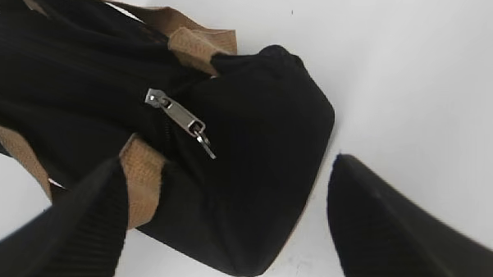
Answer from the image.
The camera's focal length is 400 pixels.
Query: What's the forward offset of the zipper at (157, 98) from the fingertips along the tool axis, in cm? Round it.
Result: About 8 centimeters.
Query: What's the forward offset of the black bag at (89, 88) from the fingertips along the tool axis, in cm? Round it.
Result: About 10 centimeters.
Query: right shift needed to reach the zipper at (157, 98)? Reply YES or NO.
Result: NO.
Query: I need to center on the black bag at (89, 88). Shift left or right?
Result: Easy: left.
